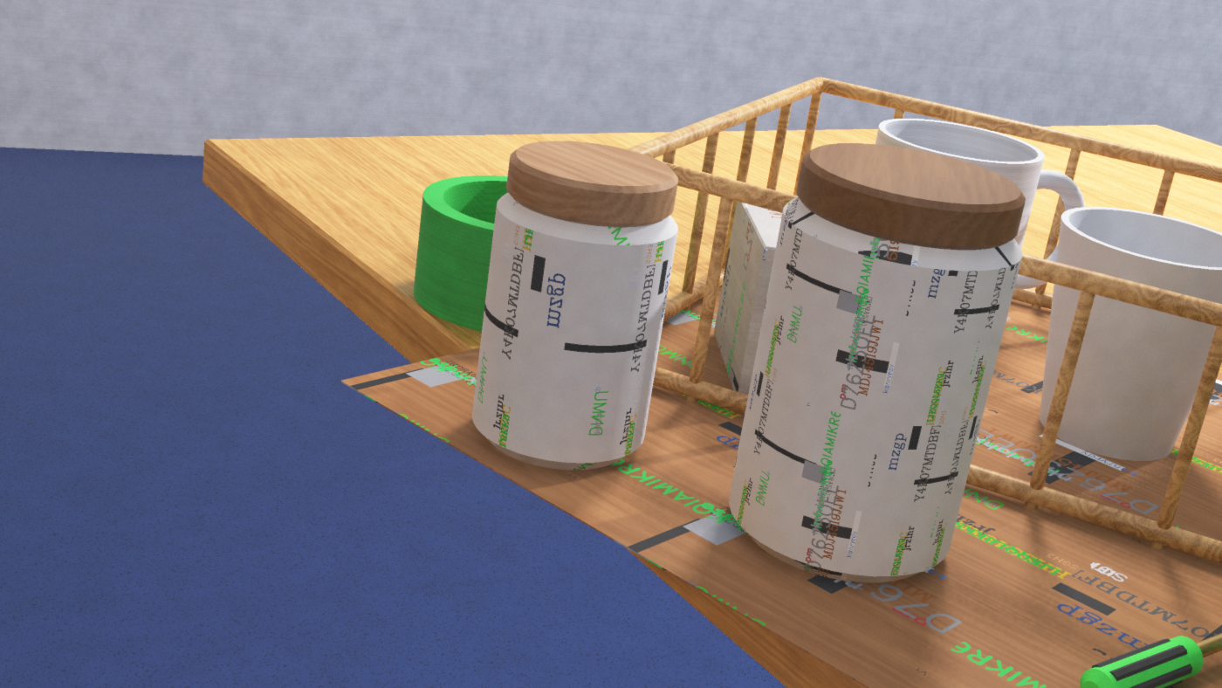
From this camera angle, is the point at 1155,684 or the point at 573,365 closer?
the point at 1155,684

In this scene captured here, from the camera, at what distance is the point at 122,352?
9.017 ft

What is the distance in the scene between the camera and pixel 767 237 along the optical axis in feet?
2.100

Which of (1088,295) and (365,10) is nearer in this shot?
(1088,295)

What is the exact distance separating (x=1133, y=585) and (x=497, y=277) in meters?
0.253

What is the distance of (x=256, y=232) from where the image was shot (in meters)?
3.468

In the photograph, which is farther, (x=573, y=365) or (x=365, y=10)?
(x=365, y=10)

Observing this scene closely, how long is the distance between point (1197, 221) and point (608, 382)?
681 millimetres

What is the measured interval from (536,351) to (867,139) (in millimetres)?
694

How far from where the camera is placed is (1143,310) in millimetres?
620

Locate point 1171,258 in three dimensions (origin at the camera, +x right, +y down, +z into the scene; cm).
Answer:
(25.0, -3.8, 68.0)

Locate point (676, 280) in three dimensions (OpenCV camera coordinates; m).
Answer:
(0.034, -0.033, 0.794)

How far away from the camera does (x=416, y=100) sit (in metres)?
4.113

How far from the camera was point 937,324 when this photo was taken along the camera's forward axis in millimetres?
479

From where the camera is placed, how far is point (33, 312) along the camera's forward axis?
9.391ft

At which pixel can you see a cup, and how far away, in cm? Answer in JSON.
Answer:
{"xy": [1130, 342], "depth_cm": 62.7}

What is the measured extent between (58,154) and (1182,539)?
3653mm

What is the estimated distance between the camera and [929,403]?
0.489 m
